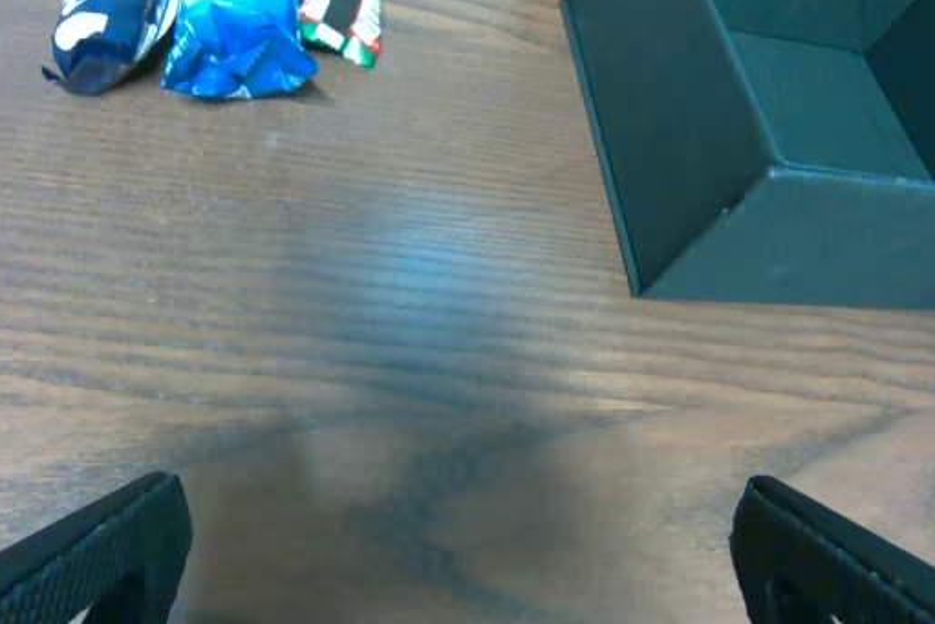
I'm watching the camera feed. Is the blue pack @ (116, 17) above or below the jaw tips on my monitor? Above
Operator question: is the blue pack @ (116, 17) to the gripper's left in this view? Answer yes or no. Yes
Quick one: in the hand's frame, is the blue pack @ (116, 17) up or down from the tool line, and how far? Up 2.7 inches
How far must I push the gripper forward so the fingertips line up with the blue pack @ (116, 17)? Roughly 6.1 inches
